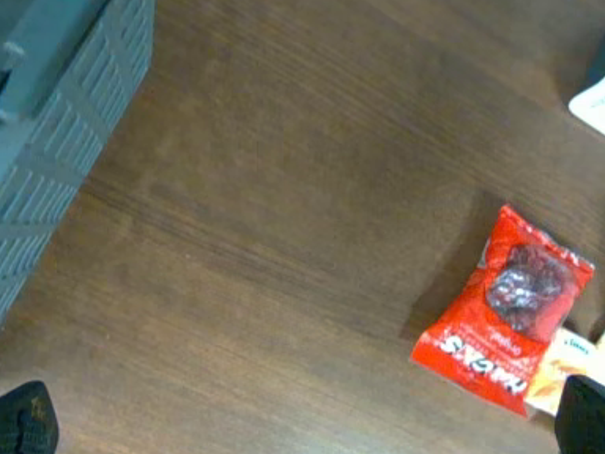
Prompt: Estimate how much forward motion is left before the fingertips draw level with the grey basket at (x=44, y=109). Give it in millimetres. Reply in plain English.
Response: In the gripper's forward direction, the gap from the tips to the grey basket at (x=44, y=109) measures 94 mm.

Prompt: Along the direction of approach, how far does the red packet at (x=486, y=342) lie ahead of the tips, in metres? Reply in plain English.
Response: Only counting the approach direction, the red packet at (x=486, y=342) is forward of the fingertip plane by 0.286 m.

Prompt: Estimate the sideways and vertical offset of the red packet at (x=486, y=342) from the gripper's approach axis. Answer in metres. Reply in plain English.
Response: In the gripper's frame, pointing the fingers straight at the red packet at (x=486, y=342) calls for a shift of 0.153 m right and 0.215 m down.

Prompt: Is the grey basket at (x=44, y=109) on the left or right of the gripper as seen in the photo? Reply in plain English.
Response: Aligning the TCP with the grey basket at (x=44, y=109) requires a shift to the left.

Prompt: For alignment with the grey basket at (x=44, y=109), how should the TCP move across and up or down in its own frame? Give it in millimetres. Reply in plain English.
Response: The in-plane displacement from the gripper axis to the grey basket at (x=44, y=109) amounts to 86 mm left and 34 mm up.

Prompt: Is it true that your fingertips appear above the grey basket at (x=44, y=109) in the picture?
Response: No.

